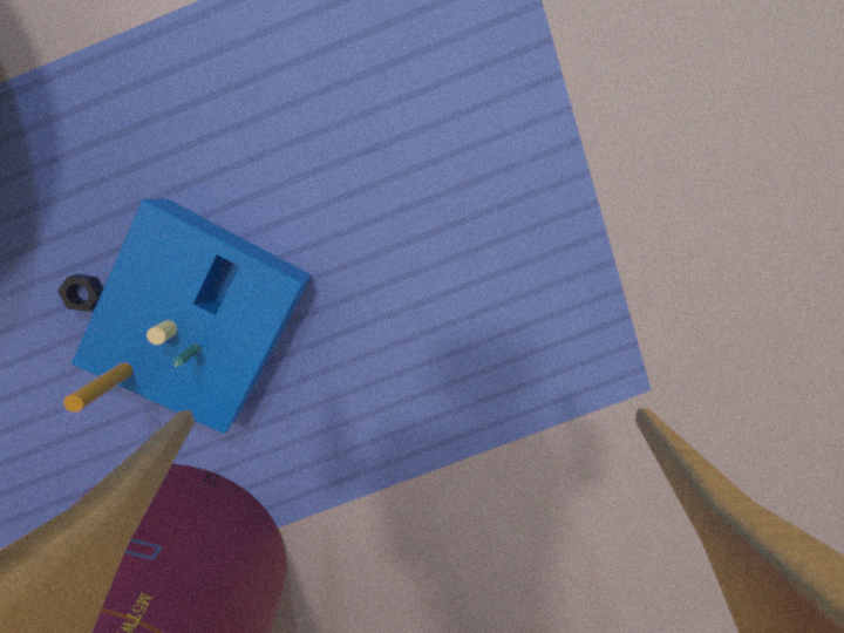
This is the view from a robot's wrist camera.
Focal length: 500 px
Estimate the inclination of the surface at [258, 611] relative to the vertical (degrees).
1
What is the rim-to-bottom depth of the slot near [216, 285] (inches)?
0.7
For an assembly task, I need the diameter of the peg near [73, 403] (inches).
0.3
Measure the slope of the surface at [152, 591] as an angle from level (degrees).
89
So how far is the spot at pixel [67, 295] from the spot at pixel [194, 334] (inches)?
2.7
